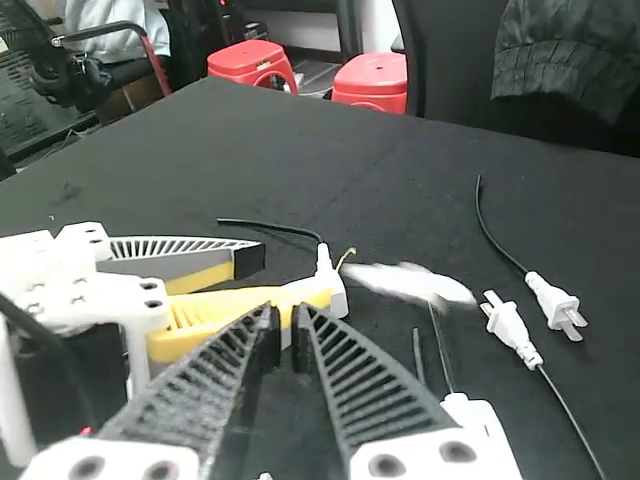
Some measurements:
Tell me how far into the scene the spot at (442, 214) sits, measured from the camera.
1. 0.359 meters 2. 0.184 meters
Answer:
1. 0.359 meters
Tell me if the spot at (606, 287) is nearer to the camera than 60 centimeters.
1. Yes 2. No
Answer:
1. Yes
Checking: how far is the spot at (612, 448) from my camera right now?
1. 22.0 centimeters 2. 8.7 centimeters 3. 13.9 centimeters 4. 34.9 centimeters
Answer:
1. 22.0 centimeters
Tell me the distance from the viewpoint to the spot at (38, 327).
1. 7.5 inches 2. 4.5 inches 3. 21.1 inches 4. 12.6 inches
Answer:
2. 4.5 inches
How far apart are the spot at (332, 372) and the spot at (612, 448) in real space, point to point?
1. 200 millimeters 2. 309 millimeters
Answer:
1. 200 millimeters
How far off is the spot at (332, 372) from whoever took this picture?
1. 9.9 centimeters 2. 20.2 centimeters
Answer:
1. 9.9 centimeters
